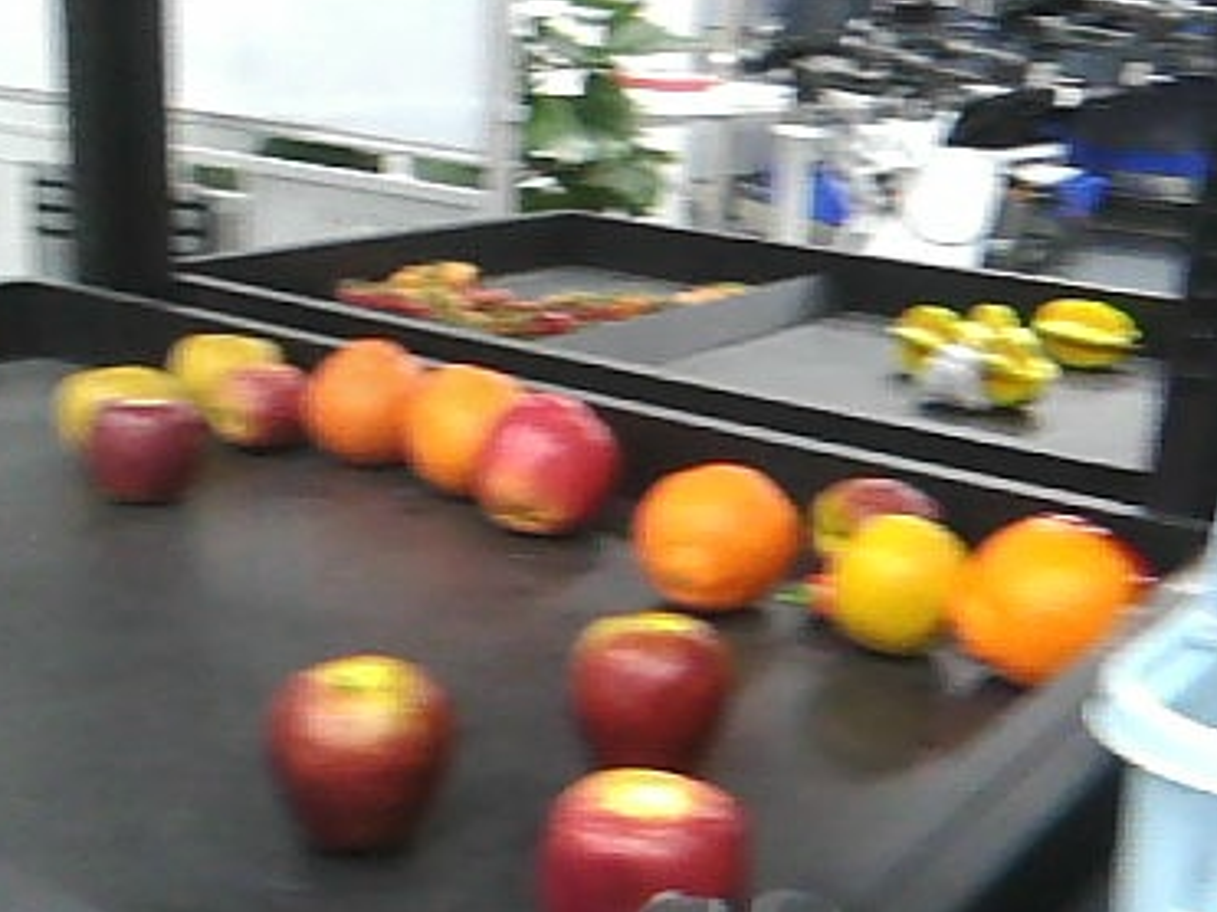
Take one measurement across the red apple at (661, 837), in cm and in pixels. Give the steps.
Real size ≈ 8.1 cm
Edges: (543, 909), (728, 797)
Size in pixels = √((728 − 543)² + (909 − 797)²) = 216 px
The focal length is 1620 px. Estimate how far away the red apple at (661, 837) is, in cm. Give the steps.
Distance from the camera = focal length × real size / size in pixels = 1620 × 8.1 / 216 = 60.8 cm
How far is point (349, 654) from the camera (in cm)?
91.0
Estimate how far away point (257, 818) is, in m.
0.724
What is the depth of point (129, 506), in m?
1.142
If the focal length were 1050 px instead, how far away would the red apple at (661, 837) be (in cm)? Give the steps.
Distance from the camera = focal length × real size / size in pixels = 1050 × 8.1 / 216 = 39.4 cm
